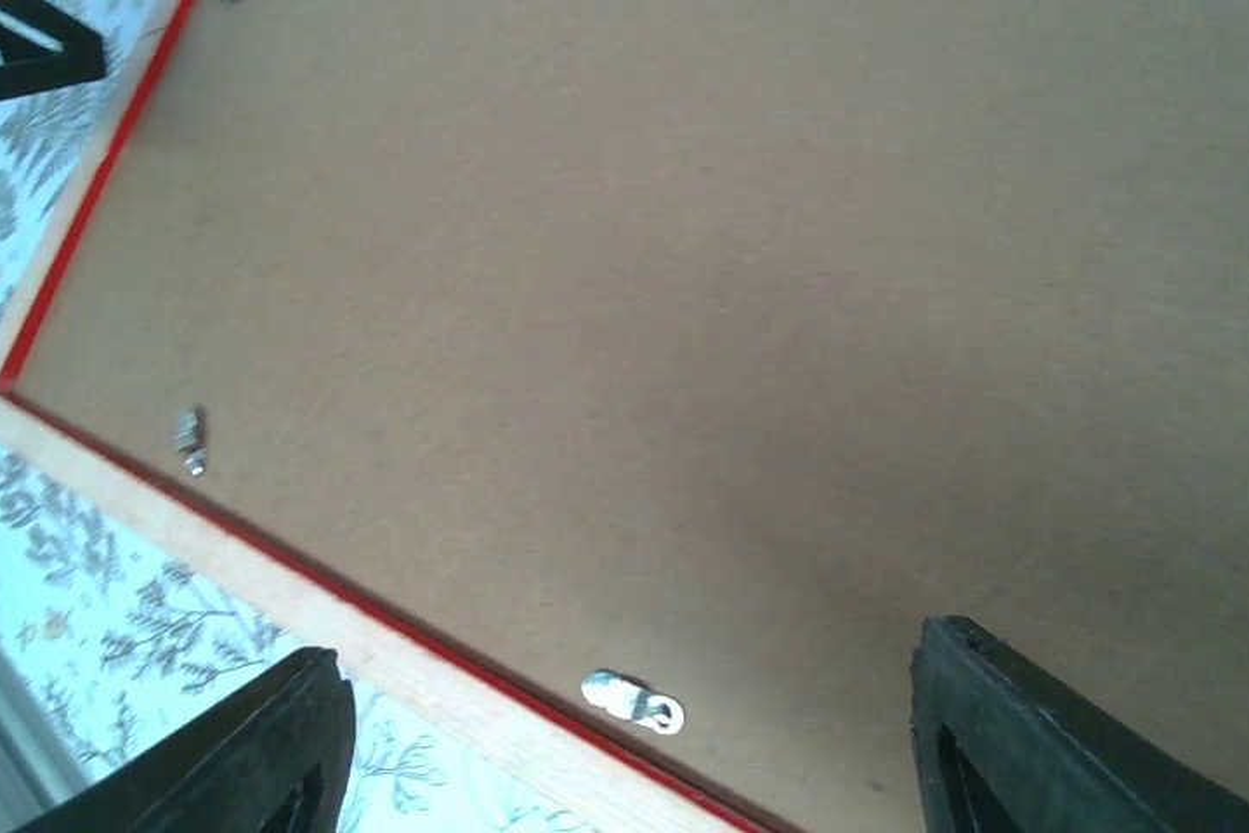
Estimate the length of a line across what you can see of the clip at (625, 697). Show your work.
Actual size ≈ 2.6 cm
Opposite edges: (582, 680), (682, 720)
Apparent size = √((682 - 582)² + (720 - 680)²) = 108 px
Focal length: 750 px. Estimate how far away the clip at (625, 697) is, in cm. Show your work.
Distance = focal length · actual size / apparent size = 750 · 2.6 / 108 = 18.1 cm
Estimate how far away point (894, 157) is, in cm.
18.0
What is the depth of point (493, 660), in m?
0.19
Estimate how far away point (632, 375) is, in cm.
19.5
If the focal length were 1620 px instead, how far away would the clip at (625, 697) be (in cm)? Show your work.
Distance = focal length · actual size / apparent size = 1620 · 2.6 / 108 = 39.0 cm
